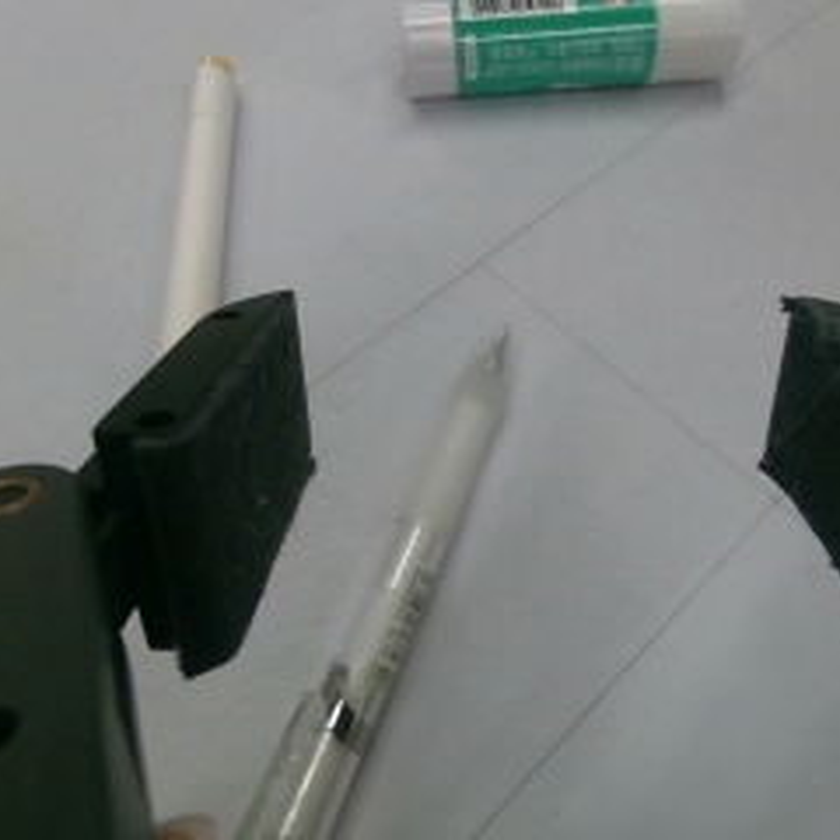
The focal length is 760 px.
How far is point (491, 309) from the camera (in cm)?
18.9
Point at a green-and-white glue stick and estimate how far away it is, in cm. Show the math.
Location: (572, 47)
Edges: (400, 50), (740, 50)
Apparent span = 740 - 400 = 340 px
Physical span: about 9.7 cm
Depth = focal length * physical span / apparent span = 760 * 9.7 / 340 = 21.7 cm
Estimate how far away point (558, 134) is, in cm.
22.0
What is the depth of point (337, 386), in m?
0.18
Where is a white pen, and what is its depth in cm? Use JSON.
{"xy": [201, 197], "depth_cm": 19.6}
